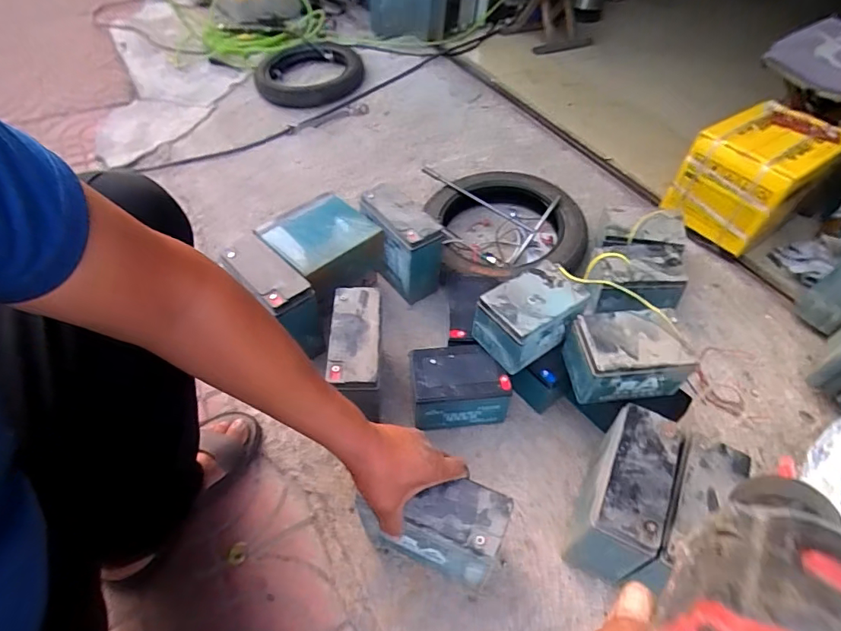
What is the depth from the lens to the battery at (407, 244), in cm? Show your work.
Edges: (382, 184), (421, 299)
Actual span parallel to the image plane ≈ 24.3 cm
Span in the image = √((421 − 382)² + (299 − 184)²) = 121 px
Focal length ≈ 480 px
Distance from the camera = focal length × actual span / span in the image = 480 × 24.3 / 121 = 96.4 cm
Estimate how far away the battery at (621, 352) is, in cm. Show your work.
Edges: (562, 357), (695, 357)
Actual span parallel to the image plane ≈ 19.9 cm
Span in the image = 695 − 562 = 133 px
Distance from the camera = focal length × actual span / span in the image = 480 × 19.9 / 133 = 71.8 cm
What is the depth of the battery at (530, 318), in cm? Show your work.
Edges: (488, 353), (586, 286)
Actual span parallel to the image plane ≈ 18.9 cm
Span in the image = √((586 − 488)² + (353 − 286)²) = 119 px
Distance from the camera = focal length × actual span / span in the image = 480 × 18.9 / 119 = 76.2 cm
